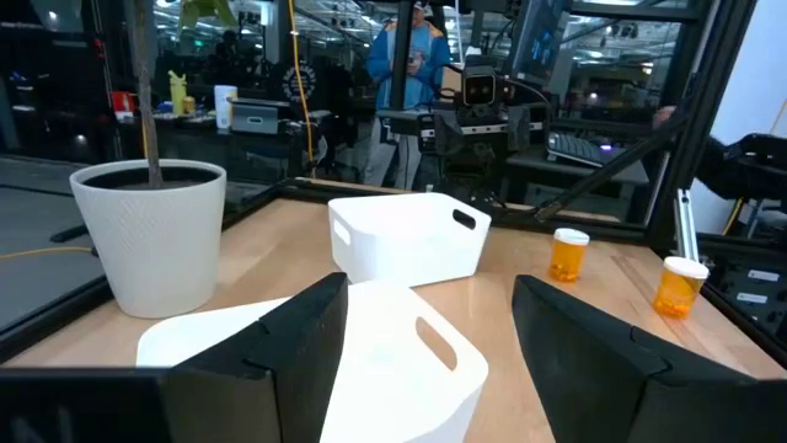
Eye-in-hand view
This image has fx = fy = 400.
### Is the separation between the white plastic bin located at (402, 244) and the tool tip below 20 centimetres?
No.

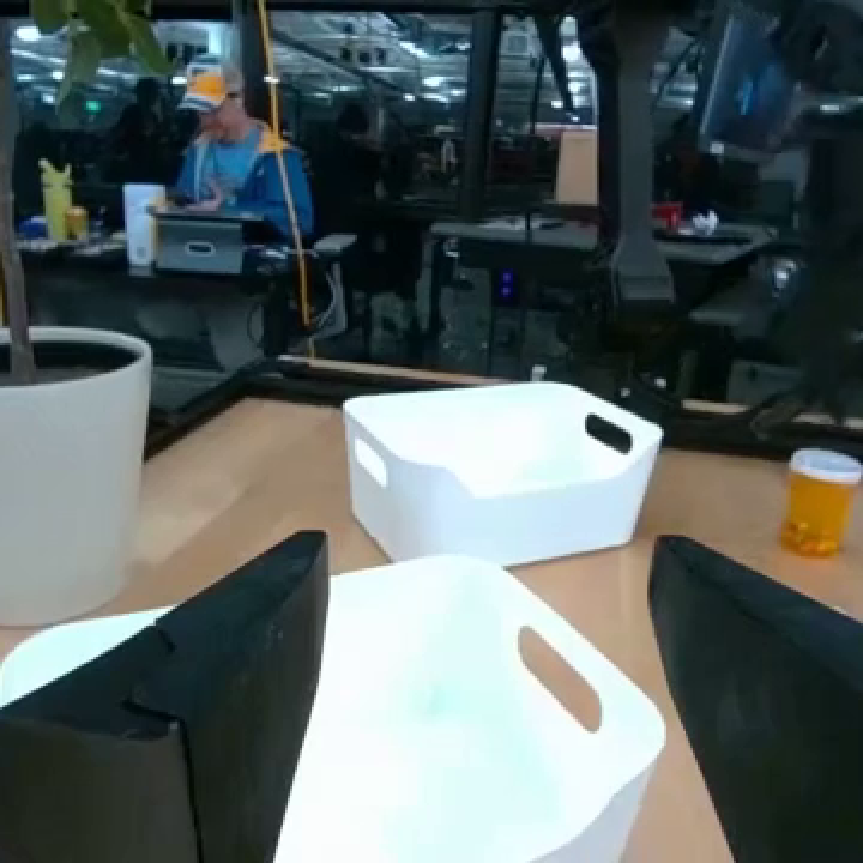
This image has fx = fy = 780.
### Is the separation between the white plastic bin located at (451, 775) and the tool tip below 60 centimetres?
Yes.

